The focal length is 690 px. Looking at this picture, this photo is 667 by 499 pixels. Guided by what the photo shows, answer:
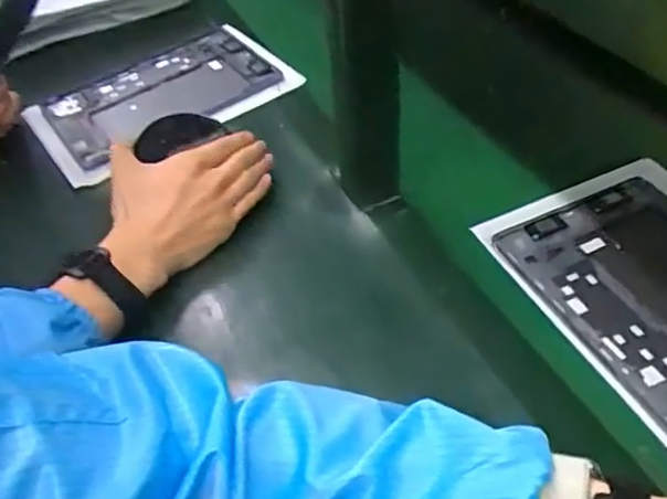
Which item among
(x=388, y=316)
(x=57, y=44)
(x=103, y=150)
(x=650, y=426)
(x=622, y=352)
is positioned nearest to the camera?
(x=650, y=426)

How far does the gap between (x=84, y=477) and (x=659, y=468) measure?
14.22 inches

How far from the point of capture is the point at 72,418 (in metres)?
0.355

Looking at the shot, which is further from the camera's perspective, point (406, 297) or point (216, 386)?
point (406, 297)

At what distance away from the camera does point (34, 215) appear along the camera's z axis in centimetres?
85.0

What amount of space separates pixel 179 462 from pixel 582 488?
0.732 ft

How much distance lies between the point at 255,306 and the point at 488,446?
273 millimetres

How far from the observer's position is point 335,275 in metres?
0.619

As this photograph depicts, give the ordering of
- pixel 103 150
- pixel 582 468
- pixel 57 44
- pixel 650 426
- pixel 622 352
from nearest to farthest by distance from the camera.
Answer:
pixel 582 468, pixel 650 426, pixel 622 352, pixel 103 150, pixel 57 44

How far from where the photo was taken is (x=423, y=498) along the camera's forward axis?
1.242 feet

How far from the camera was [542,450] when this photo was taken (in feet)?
1.287

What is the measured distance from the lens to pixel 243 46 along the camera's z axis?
0.886 m

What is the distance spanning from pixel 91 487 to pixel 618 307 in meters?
0.419

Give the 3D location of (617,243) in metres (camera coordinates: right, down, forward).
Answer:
(0.250, -0.005, 0.610)

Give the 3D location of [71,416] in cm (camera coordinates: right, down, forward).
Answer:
(-13.4, 8.6, 35.5)

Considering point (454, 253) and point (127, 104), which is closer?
point (454, 253)

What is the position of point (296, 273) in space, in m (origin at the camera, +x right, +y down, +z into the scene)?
(-0.033, 0.021, 0.625)

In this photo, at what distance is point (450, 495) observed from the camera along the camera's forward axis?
1.232 ft

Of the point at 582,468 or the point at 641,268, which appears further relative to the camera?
the point at 641,268

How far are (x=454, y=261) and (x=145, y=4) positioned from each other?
62.5cm

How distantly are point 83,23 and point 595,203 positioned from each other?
746mm

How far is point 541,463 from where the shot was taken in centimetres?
38.1

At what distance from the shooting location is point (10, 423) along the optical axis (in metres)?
0.324
